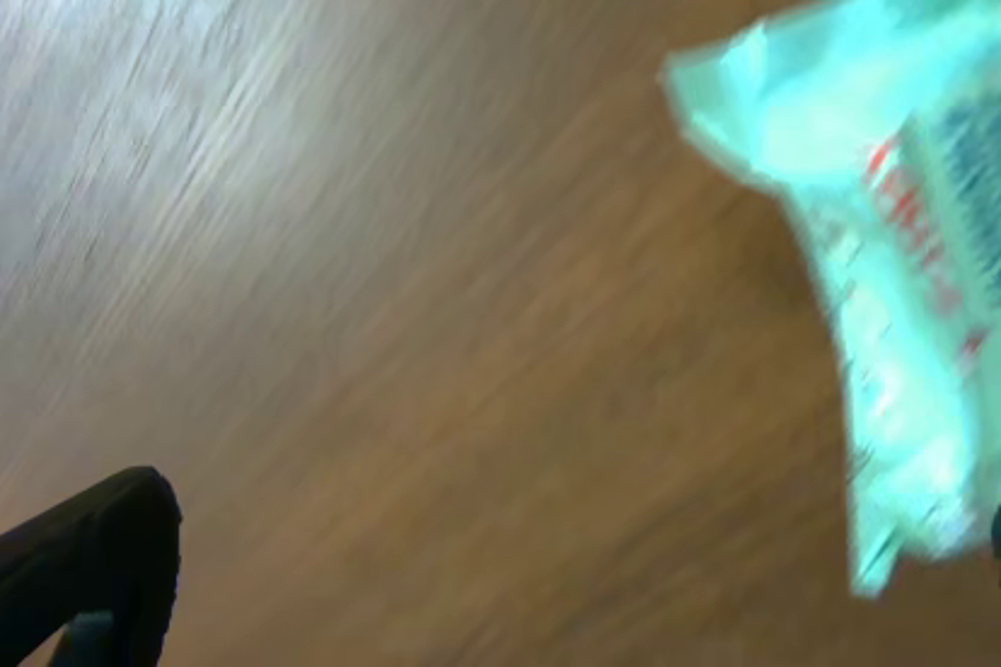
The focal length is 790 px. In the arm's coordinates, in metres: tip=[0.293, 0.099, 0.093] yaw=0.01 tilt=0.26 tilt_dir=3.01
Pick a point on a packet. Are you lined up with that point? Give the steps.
Packet: pixel (912, 107)
Spot straight below the gripper: (724, 205)
Error right in the image ≈ 0.033 m
Error up in the image ≈ 0.038 m
Image right, in the arm's axes = (cos(yaw), sin(yaw)) = (cos(0.01), sin(0.01)) = (1.000, 0.010)
Image up, in the arm's axes = (-sin(yaw), cos(yaw)) = (-0.010, 1.000)
Move = error right × image right + error up × image up = 0.033 × (1.000, 0.010) + 0.038 × (-0.010, 1.000) = (0.033, 0.038) m
Target = tip + move = (0.293, 0.099) + (0.033, 0.038) = (0.326, 0.137) m
Length of the move = √(0.033² + 0.038²) = 0.050 m
Lined up (within 0.02 m)? 0.050 ≥ 0.02, so no
